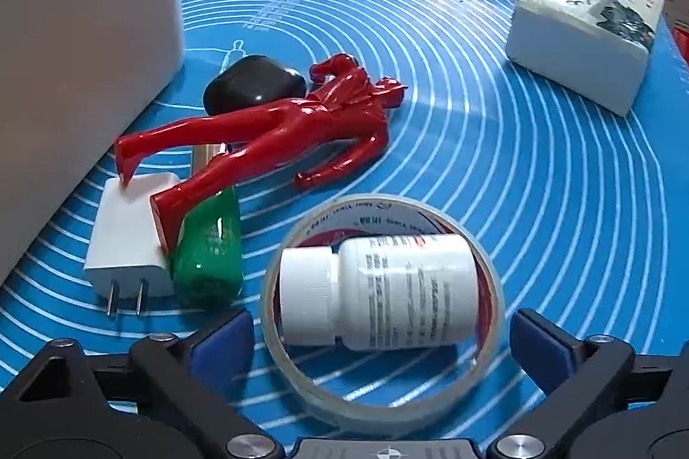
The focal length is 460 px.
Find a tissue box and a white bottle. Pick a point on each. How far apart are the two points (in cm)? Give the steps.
Tissue box: at (590, 49), depth ≈ 24.3 cm
White bottle: at (392, 291), depth ≈ 12.8 cm
Gap across the image ≈ 16.9 cm
Depth gap = 24.3 − 12.8 = 11.5 cm
Distance = √(gap across the image² + depth gap²) = √(16.9² + 11.5²) = 20.4 cm
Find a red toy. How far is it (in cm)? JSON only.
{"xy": [280, 131], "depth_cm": 17.4}
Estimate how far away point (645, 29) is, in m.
0.237
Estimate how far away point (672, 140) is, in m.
0.254
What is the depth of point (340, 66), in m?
0.209
